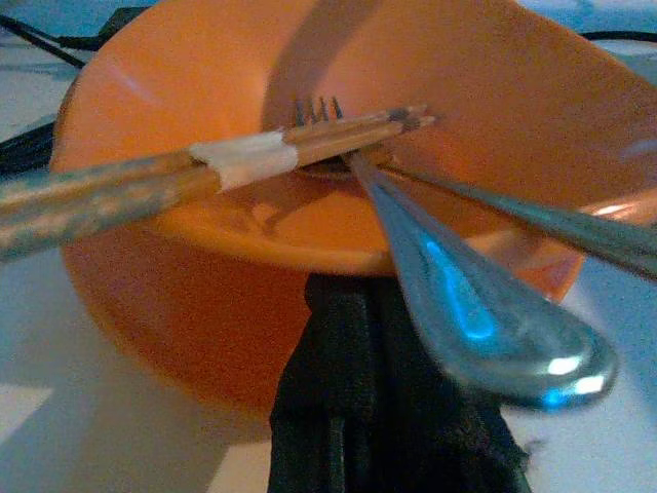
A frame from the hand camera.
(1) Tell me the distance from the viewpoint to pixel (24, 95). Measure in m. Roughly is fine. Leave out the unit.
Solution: 0.26
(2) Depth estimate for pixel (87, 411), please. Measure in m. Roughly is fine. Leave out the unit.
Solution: 0.12
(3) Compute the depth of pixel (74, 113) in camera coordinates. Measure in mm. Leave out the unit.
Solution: 109
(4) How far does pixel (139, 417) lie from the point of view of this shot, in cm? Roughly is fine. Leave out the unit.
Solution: 12
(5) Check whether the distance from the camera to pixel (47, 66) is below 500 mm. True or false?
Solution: True.
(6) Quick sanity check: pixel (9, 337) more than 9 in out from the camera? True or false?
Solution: False.
